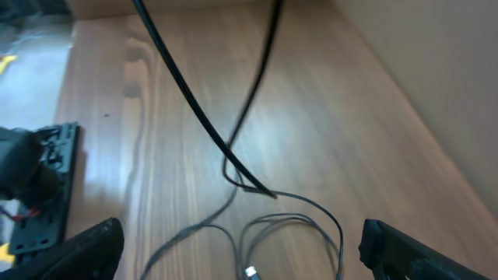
(1) whats the distance to the black fixture located at 47,179 from the gripper fingers
Answer in m. Answer in JSON.
Solution: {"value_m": 0.435}
